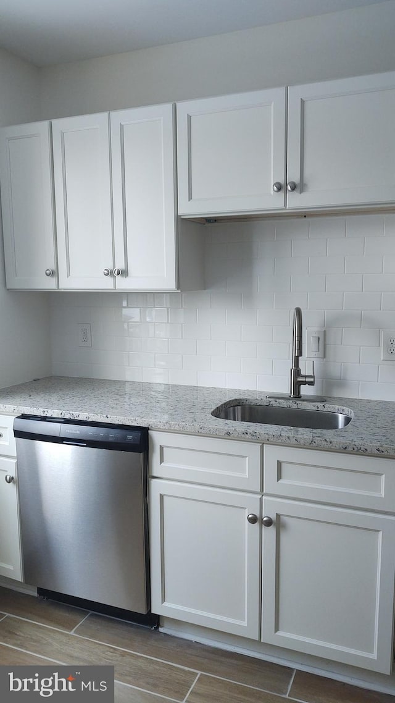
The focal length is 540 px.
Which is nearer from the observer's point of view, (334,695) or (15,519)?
(334,695)

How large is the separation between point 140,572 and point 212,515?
1.36 ft

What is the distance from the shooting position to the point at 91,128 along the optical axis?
2.46 meters

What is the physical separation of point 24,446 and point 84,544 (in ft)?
1.60

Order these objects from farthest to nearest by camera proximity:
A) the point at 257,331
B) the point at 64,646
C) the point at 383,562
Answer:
the point at 257,331, the point at 64,646, the point at 383,562

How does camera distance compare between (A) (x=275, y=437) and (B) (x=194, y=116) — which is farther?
(B) (x=194, y=116)

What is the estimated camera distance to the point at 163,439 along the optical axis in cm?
211

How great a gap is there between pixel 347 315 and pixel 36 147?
1652mm

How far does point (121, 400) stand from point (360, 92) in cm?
156

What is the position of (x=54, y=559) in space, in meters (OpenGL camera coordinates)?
(-0.62, -0.91, -2.37)

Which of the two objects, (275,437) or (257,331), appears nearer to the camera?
(275,437)

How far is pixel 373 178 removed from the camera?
201cm

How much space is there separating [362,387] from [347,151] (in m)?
1.00

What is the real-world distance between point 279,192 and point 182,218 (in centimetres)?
45

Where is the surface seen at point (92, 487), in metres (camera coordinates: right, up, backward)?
(-0.43, -0.55, -2.22)

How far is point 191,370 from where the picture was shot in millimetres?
2746

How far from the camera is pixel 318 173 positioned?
208cm

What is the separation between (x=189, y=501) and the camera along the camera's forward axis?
211cm

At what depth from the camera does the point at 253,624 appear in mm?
2053

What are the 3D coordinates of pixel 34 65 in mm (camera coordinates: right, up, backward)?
(-871, 1523, -2900)

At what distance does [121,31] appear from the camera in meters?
2.50

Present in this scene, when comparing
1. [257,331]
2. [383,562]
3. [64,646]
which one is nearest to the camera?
[383,562]

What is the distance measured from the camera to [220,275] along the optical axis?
2627 mm
